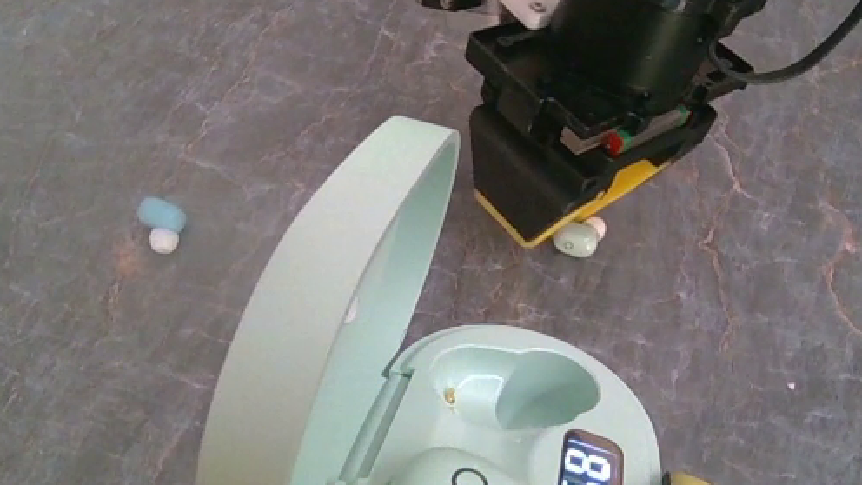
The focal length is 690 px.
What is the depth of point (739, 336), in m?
0.325
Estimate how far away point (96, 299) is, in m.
0.294
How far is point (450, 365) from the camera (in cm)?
10.3
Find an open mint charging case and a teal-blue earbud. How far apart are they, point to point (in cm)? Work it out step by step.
Open mint charging case: at (308, 364), depth ~ 6.0 cm
Teal-blue earbud: at (160, 219), depth ~ 30.5 cm
Offset across the image ~ 13.1 cm
Depth offset = 30.5 - 6.0 = 24.5 cm
Total distance = sqrt(offset across the image**2 + depth offset**2) = sqrt(13.1**2 + 24.5**2) = 27.8 cm
